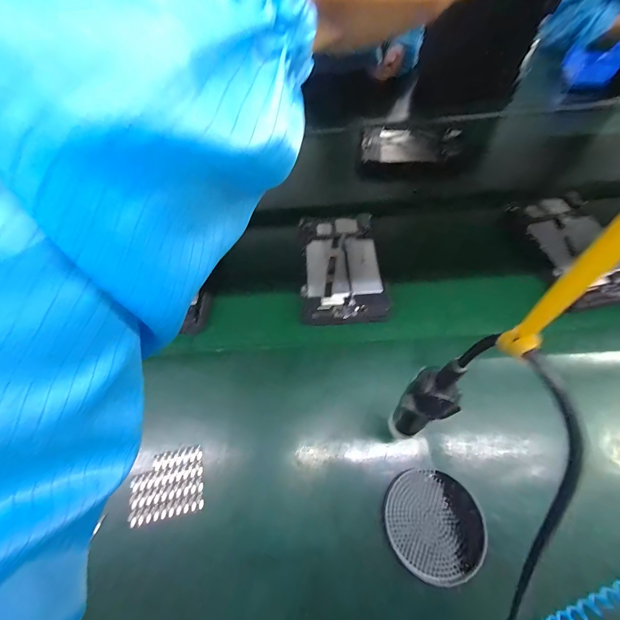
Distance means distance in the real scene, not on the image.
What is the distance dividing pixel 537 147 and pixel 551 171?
77 millimetres

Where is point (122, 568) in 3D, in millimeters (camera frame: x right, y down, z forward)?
(-228, 315, 346)

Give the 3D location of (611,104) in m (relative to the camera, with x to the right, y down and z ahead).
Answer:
(0.754, -0.513, 0.711)

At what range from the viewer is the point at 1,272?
0.236 feet

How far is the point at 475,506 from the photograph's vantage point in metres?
0.346

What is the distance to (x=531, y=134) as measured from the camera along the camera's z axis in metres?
0.817

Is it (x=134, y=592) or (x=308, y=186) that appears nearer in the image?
(x=134, y=592)

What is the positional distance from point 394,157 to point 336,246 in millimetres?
304

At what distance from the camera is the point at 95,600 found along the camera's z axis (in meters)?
0.327

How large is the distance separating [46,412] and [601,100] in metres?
1.177

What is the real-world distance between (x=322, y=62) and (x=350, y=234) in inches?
21.06

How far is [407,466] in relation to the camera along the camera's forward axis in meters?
0.380

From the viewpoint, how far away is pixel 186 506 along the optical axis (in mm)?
381

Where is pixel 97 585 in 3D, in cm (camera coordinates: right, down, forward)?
(-25.0, 32.5, 33.5)

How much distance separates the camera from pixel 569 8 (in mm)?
801

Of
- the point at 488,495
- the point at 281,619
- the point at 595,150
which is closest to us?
the point at 281,619

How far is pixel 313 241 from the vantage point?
0.561 meters

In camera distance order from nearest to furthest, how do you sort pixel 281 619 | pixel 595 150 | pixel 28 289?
pixel 28 289
pixel 281 619
pixel 595 150

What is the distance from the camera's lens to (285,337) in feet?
1.628

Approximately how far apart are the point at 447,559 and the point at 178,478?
1.163 feet

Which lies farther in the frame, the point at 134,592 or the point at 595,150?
the point at 595,150

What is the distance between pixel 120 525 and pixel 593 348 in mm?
731

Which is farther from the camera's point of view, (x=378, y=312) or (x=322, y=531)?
(x=378, y=312)
